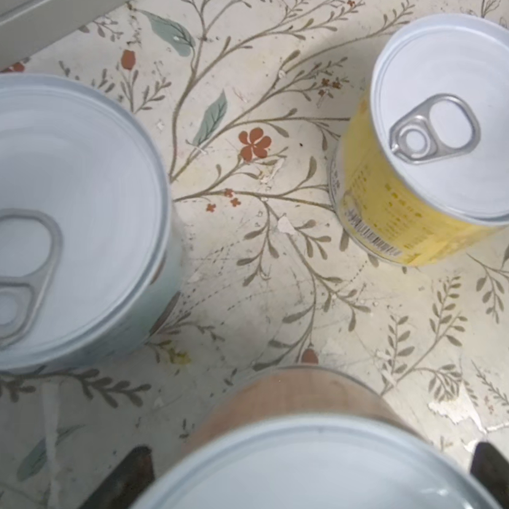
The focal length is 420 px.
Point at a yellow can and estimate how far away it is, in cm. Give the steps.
Location: (450, 159)
Edge pixels: (391, 40), (490, 234)
Size in pixels = √((490 - 391)² + (234 - 40)²) = 218 px
Actual size ≈ 7.0 cm
Depth = focal length · actual size / size in pixels = 420 · 7.0 / 218 = 13.5 cm
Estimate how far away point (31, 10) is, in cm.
16.8
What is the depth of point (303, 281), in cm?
17.8
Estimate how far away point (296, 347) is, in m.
0.17
